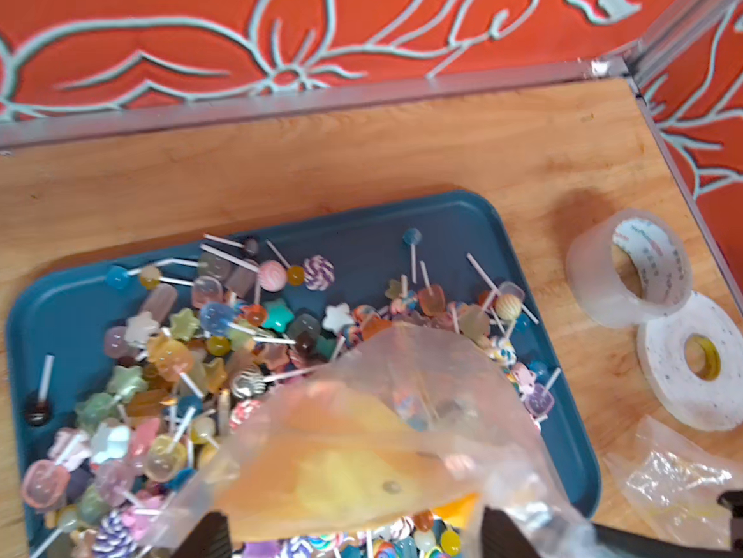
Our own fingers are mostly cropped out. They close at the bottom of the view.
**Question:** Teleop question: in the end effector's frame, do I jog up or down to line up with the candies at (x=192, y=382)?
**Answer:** Move the gripper down.

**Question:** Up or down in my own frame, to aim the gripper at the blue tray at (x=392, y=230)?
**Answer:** It's down in the gripper's frame.

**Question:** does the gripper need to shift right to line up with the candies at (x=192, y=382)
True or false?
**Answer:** False.

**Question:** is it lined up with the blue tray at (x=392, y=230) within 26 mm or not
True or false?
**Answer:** False.

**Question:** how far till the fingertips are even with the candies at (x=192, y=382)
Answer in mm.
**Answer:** Something like 159 mm.

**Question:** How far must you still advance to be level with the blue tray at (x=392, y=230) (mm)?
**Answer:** Around 287 mm to go.

